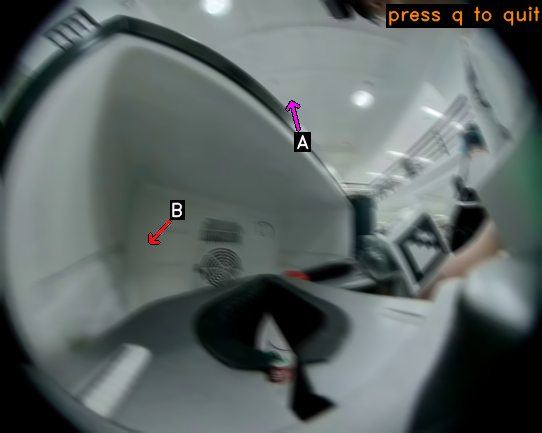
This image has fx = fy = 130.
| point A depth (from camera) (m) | 3.93 |
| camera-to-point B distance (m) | 0.16 |
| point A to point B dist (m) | 5.79 |
